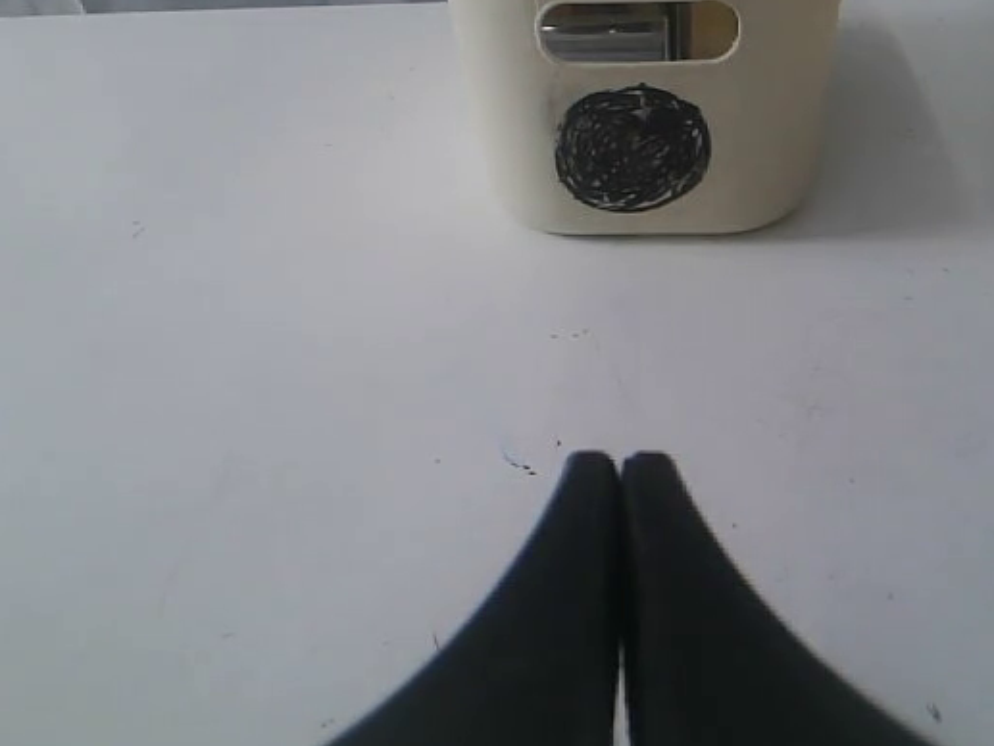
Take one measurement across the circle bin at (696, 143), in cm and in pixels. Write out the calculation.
Actual size ≈ 15.7 cm
Opposite edges: (458, 42), (833, 42)
Apparent size = 833 - 458 = 375 px
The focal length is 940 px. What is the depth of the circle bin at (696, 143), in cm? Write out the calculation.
Depth = focal length * actual size / apparent size = 940 * 15.7 / 375 = 39.4 cm
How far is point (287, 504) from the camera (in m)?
0.32
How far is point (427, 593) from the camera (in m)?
0.29
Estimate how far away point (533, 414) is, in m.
0.35
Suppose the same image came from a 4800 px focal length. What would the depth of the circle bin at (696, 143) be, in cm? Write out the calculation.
Depth = focal length * actual size / apparent size = 4800 * 15.7 / 375 = 201.0 cm
